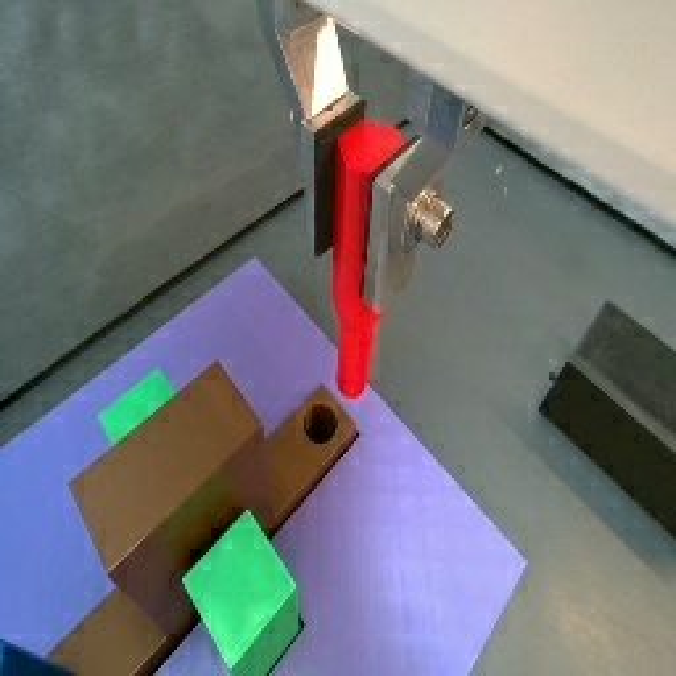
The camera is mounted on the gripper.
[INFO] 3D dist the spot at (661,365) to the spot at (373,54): 14.6 inches
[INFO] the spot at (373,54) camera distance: 18.7 inches
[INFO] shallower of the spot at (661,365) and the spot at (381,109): The spot at (661,365)
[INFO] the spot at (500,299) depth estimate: 14.8 inches
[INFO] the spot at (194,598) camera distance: 5.8 inches
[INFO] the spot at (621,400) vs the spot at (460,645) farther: The spot at (621,400)
